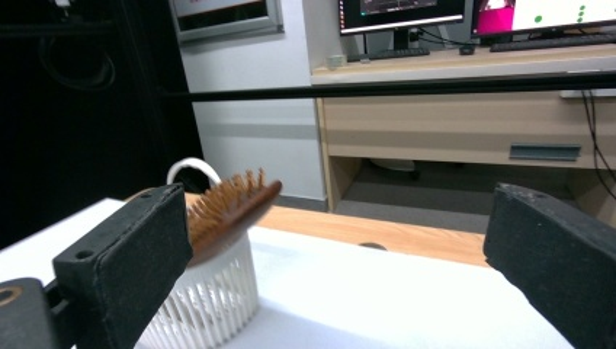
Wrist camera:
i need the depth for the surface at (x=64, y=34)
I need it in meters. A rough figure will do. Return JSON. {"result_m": 1.21}
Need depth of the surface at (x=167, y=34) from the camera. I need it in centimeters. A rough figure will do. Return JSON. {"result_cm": 143}
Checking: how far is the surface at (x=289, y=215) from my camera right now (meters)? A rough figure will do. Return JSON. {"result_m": 0.55}
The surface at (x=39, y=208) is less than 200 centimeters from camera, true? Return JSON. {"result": true}
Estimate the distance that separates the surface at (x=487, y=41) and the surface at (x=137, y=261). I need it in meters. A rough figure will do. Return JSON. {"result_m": 1.71}
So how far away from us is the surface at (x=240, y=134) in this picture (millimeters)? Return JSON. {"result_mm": 1708}
